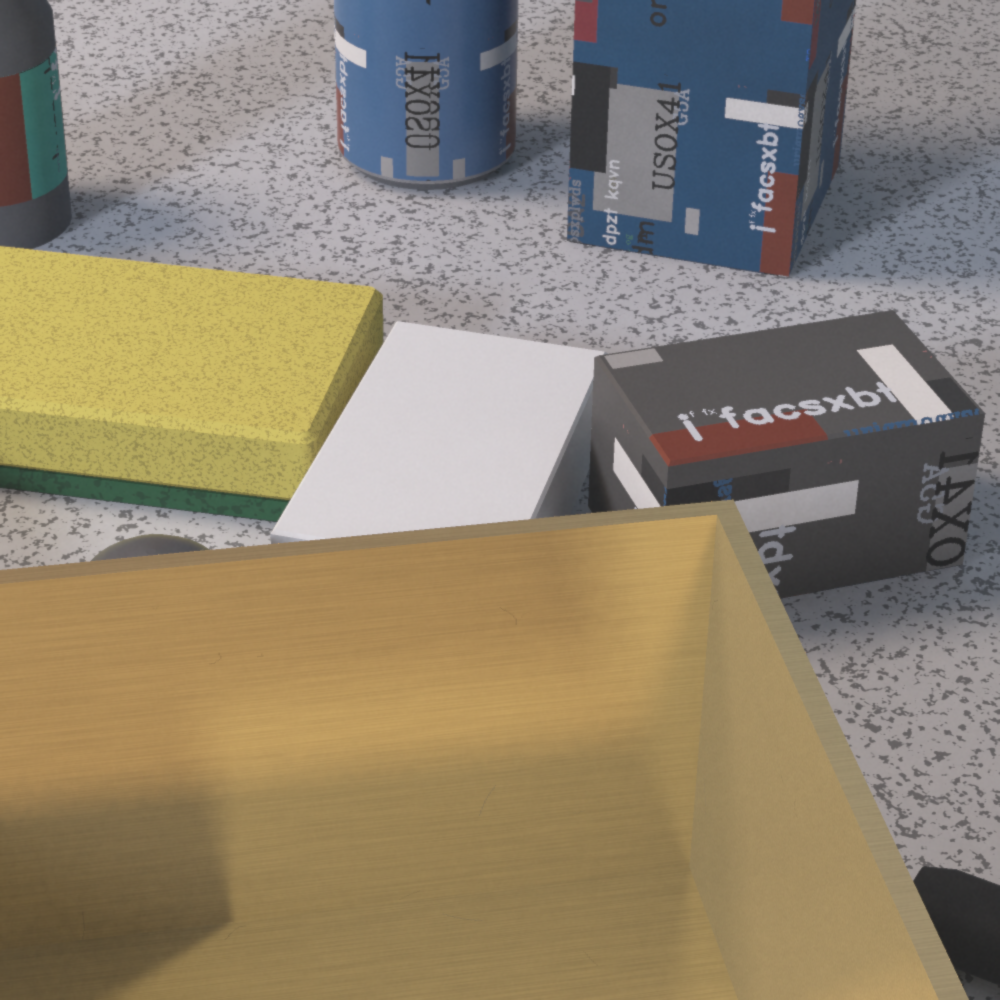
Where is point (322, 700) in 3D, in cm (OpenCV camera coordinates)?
(-3.2, 3.6, 44.0)

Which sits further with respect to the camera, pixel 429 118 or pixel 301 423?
pixel 429 118

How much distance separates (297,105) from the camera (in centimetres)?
76.6

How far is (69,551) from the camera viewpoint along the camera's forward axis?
569mm

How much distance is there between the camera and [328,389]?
22.89 inches

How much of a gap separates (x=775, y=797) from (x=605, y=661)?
0.160ft

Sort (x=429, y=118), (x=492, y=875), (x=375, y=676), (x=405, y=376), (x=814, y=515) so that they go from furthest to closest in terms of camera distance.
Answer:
(x=429, y=118) → (x=405, y=376) → (x=814, y=515) → (x=492, y=875) → (x=375, y=676)

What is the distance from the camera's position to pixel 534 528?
0.429 meters

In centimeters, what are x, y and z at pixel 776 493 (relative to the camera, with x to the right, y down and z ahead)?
(6.0, -0.1, 54.0)

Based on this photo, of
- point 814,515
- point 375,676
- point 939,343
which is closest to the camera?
point 375,676

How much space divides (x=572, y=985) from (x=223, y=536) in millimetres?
165

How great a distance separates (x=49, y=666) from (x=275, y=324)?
0.196 metres

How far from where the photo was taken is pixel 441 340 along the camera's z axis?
1.977ft

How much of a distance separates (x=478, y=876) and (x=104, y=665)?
8.9cm

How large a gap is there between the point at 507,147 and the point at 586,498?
171 millimetres

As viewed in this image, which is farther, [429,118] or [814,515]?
[429,118]

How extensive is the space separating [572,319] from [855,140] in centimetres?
14.1

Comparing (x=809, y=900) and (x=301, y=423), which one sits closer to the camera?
(x=809, y=900)

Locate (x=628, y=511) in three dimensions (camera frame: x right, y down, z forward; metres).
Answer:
(0.023, 0.002, 0.434)

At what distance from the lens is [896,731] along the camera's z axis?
0.520m

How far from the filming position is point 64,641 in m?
0.423

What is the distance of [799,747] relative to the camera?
0.395 metres

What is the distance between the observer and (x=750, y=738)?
425 mm
